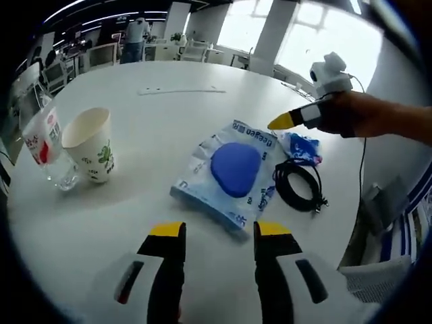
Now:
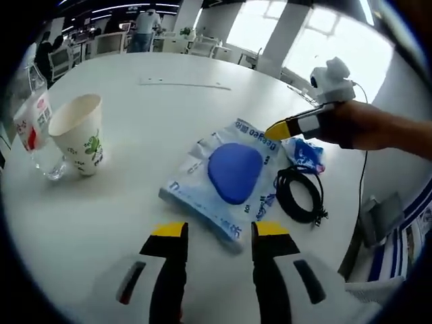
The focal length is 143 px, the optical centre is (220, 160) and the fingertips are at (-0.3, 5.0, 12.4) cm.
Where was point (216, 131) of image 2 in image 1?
[215, 133]
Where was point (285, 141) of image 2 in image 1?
[280, 137]
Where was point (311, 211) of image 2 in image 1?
[310, 199]
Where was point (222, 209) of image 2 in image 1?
[227, 202]
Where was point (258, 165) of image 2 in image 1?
[257, 161]
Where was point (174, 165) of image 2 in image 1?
[180, 166]
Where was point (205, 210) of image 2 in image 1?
[211, 203]
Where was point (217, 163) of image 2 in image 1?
[218, 161]
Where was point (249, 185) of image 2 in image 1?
[250, 179]
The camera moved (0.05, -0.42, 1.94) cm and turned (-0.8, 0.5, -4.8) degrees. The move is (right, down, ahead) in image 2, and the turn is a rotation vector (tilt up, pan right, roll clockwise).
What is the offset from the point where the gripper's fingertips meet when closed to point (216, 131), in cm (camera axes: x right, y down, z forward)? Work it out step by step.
Same point in image 1: (215, 133)
Lens distortion: small
Without the rotation = (215, 133) rotated by (0.8, -0.5, 4.8) degrees = (216, 131)
Parallax in x = 216 - 216 = 0 px, too small to triangulate
Depth: about 22.9 cm
Right of the camera: about -0.6 cm
Down from the camera: about -4.8 cm
Offset = (right, down, depth) - fingertips = (-0.6, -4.8, 22.9) - (-0.3, 5.0, 12.4) = (-0.3, -9.8, 10.5) cm
Would the fingertips close on that exact spot? no
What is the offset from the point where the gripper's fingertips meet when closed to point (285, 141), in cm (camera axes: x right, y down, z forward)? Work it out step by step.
Same point in image 1: (280, 137)
Lens distortion: small
Without the rotation = (280, 137) rotated by (0.8, -0.5, 4.8) degrees = (280, 140)
Parallax in x = 280 - 285 = -5 px, too small to triangulate
Depth: about 29.6 cm
Right of the camera: about 14.7 cm
Down from the camera: about -4.3 cm
Offset = (right, down, depth) - fingertips = (14.7, -4.3, 29.6) - (-0.3, 5.0, 12.4) = (15.0, -9.3, 17.2) cm
Would the fingertips close on that exact spot? no
